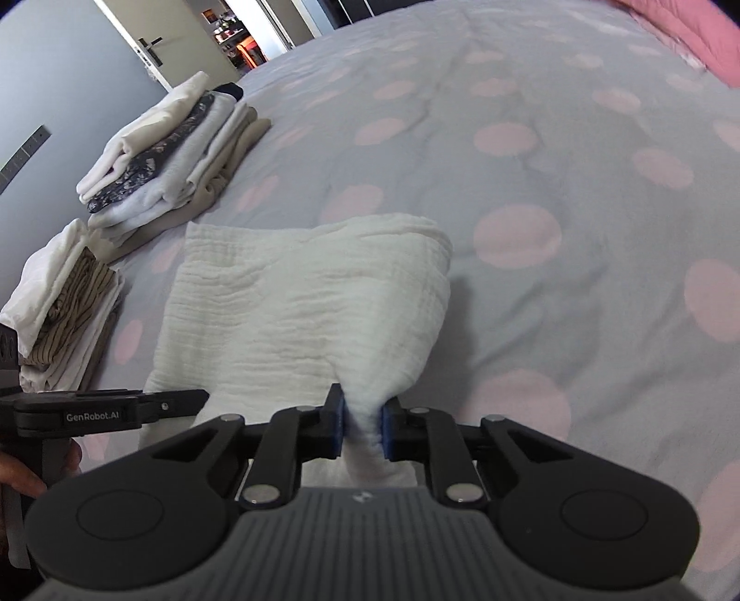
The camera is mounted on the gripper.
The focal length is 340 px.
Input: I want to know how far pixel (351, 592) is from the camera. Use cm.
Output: 3.5 centimeters.
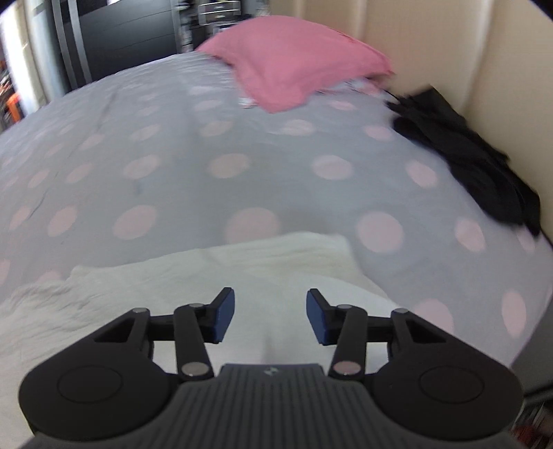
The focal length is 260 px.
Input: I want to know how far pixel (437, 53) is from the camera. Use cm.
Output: 47.4 centimeters.
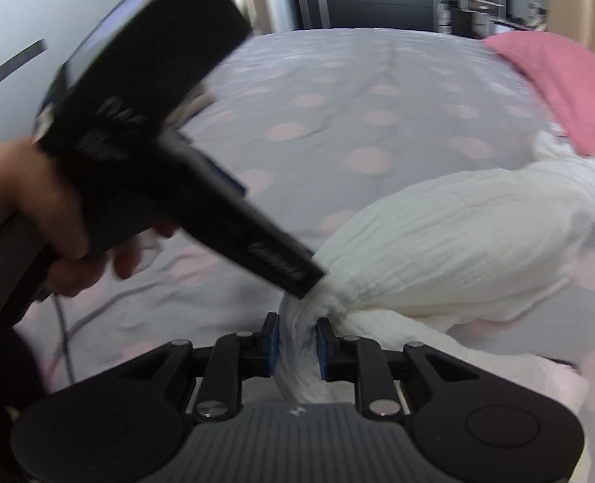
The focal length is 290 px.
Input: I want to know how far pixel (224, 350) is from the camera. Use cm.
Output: 8.5 centimeters.
